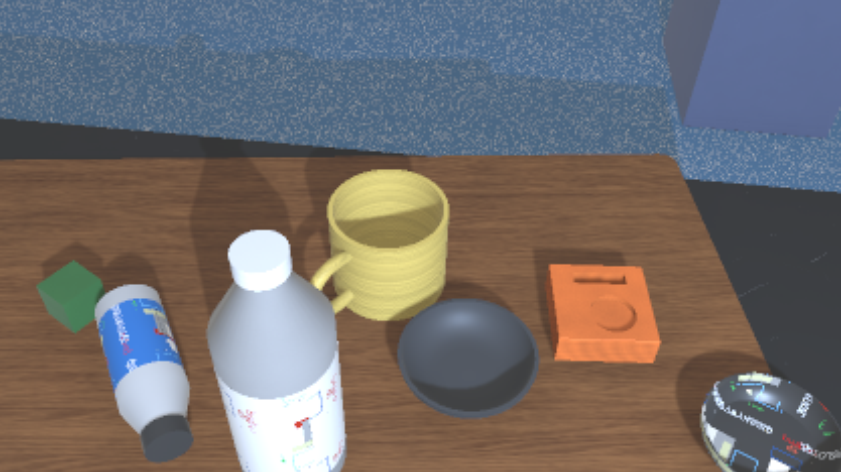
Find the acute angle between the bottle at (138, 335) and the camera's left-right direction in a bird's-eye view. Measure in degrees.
63
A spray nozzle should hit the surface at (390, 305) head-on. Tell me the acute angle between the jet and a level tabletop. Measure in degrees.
0
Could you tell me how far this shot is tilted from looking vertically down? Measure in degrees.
45
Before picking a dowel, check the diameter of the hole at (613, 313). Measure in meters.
0.03
